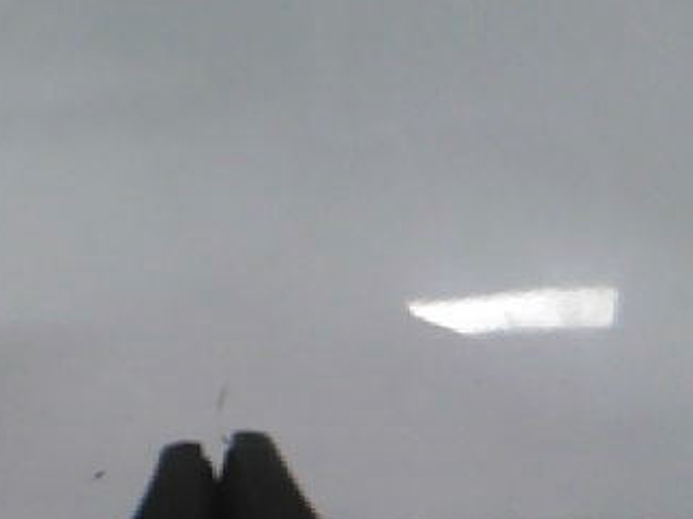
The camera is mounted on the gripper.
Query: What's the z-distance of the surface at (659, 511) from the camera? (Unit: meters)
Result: About 0.172 meters.
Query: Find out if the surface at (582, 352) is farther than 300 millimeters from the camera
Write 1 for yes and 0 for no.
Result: 0
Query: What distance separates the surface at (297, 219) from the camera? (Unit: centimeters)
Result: About 17.2 centimeters.
